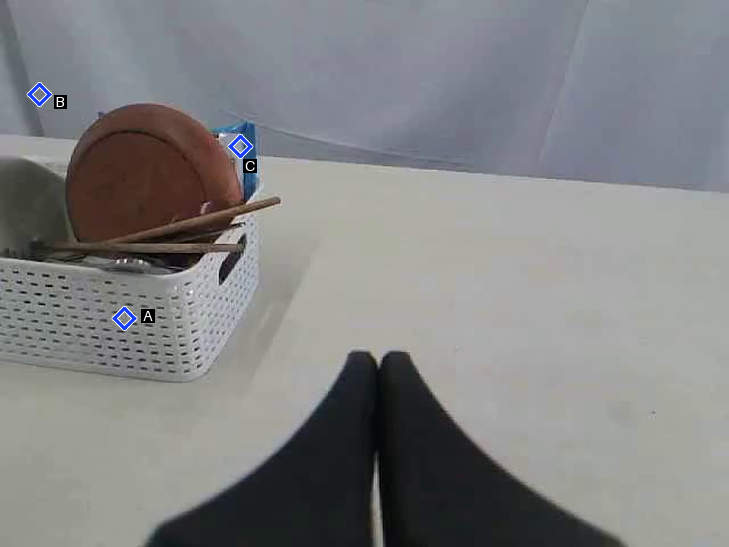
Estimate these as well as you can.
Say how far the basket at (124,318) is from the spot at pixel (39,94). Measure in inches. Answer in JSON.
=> {"result_in": 39.5}
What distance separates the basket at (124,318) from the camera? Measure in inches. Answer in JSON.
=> {"result_in": 14.1}
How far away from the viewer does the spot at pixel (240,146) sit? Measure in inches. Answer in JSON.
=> {"result_in": 15.9}
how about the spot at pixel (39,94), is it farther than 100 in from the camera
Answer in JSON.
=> {"result": false}
